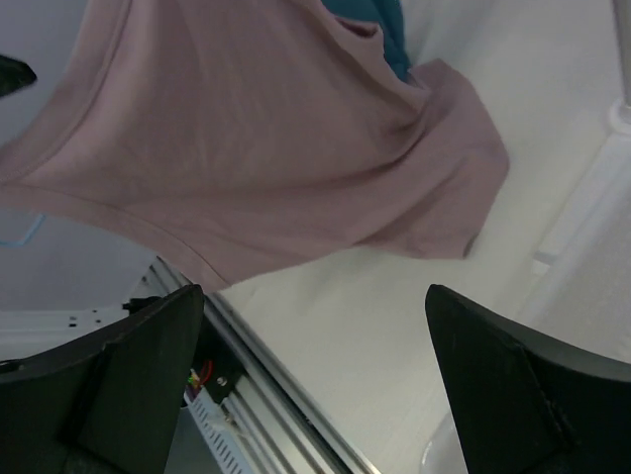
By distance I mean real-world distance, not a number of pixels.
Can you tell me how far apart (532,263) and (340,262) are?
24.4cm

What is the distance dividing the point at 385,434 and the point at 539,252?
253 millimetres

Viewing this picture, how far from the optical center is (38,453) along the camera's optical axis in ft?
0.211

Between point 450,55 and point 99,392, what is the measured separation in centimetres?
63.8

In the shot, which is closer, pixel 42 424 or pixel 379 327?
pixel 42 424

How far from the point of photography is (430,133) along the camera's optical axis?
1.620 feet

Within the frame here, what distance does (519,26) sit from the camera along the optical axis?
1.738 ft

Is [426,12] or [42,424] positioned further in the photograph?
[426,12]

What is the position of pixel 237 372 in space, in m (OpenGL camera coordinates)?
(-0.116, -0.202, -0.589)

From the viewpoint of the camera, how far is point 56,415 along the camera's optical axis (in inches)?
2.59

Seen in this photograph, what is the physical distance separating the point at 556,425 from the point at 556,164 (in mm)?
438

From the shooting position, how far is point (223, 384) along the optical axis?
0.593 meters

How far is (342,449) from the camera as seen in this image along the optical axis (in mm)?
451

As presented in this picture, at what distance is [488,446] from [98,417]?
8.9cm

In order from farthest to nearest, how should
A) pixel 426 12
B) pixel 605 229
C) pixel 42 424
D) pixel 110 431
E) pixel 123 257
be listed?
pixel 123 257 → pixel 426 12 → pixel 605 229 → pixel 110 431 → pixel 42 424

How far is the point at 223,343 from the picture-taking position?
24.78 inches

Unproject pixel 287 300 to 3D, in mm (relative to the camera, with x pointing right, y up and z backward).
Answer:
(-42, -95, -593)

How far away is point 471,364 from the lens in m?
0.105

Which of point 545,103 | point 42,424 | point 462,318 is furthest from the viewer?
point 545,103

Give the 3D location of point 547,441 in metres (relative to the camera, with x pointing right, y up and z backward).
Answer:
(0.042, -0.037, -0.071)

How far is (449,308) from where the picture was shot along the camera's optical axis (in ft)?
0.403

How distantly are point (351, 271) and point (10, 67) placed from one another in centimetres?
40.8

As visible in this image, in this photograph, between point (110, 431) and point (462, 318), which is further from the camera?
point (462, 318)
